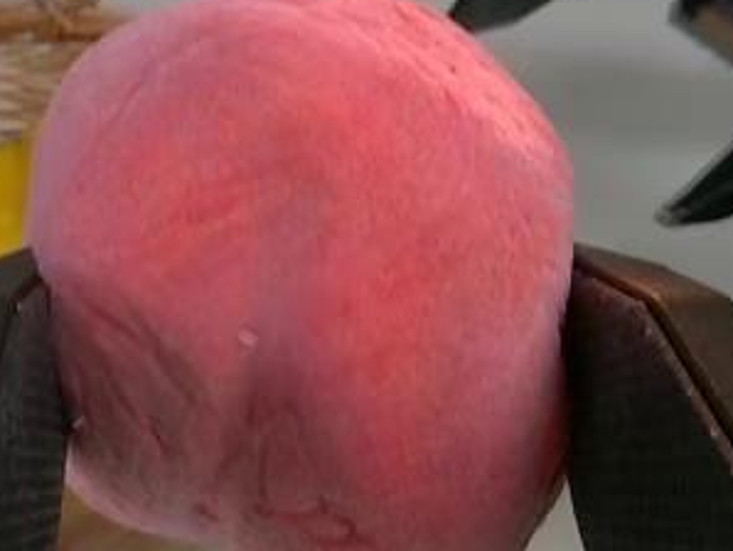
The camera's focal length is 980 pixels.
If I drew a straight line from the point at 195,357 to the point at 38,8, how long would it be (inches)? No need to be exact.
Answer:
10
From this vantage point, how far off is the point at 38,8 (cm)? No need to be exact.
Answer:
30
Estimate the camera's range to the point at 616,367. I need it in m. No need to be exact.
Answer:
0.08
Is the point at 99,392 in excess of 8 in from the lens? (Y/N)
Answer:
N
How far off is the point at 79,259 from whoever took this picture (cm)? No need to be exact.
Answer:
8
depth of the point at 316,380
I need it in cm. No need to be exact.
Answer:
8
